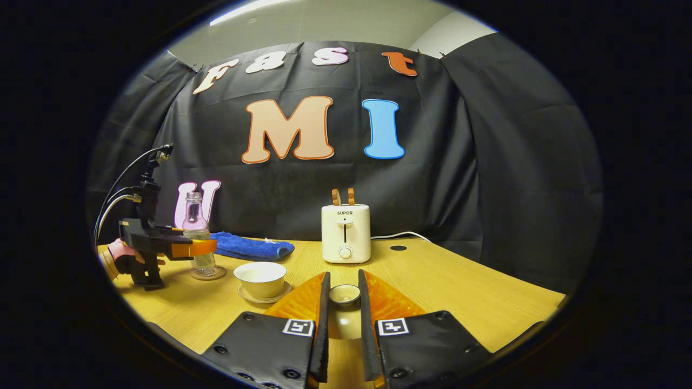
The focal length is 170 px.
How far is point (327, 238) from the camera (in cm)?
47.2
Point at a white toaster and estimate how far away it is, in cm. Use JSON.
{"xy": [344, 218], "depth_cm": 46.6}
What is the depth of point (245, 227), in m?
0.721
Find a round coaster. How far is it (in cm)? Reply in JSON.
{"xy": [244, 293], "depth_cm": 22.1}
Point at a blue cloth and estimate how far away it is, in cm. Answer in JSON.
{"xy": [234, 246], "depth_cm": 44.8}
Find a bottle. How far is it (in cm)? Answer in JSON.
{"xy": [200, 231], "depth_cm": 26.9}
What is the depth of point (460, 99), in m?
0.675
